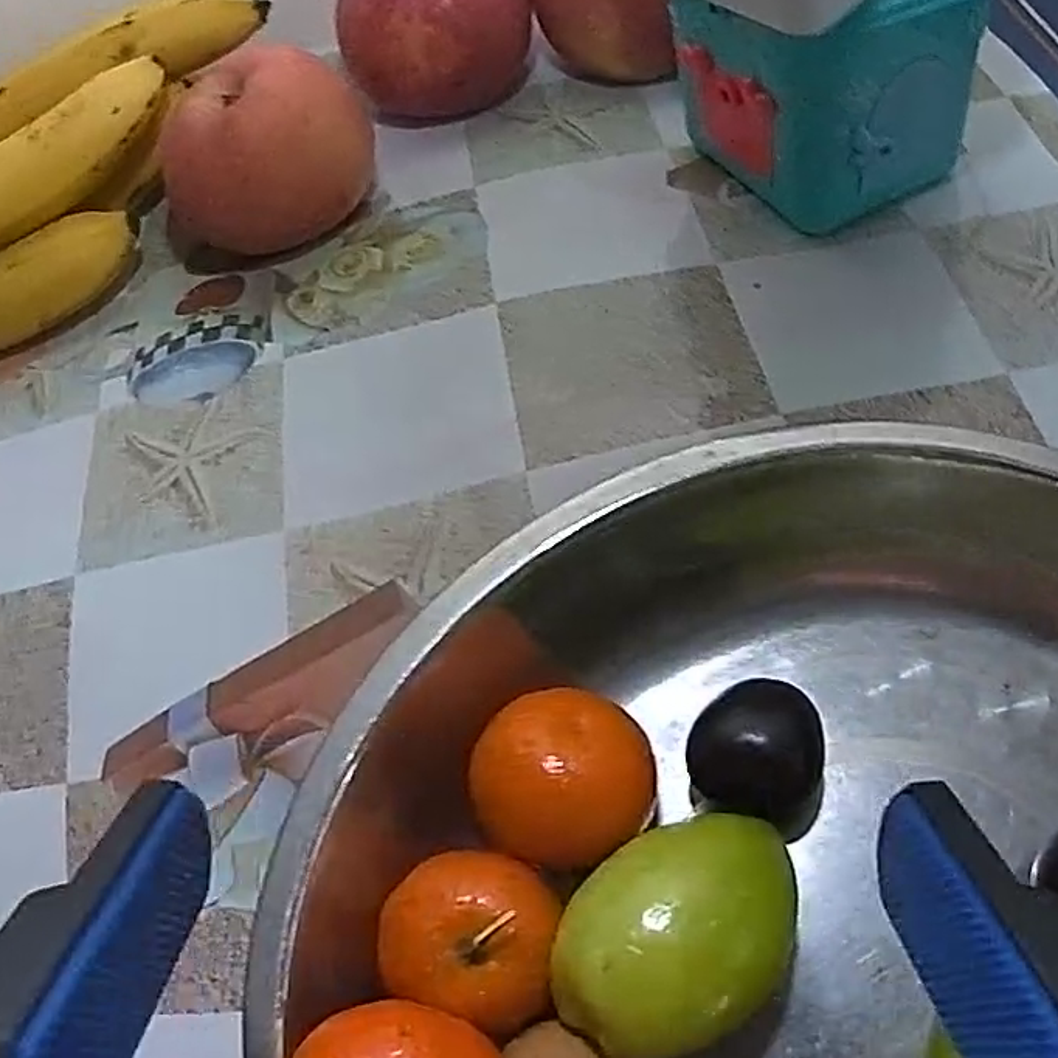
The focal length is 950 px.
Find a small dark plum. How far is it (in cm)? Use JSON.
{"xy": [760, 740], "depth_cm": 17.8}
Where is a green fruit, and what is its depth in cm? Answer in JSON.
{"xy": [675, 943], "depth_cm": 14.7}
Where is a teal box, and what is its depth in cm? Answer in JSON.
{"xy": [838, 124], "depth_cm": 23.3}
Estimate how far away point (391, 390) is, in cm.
26.7
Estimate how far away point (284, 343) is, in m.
0.285
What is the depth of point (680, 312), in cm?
26.4
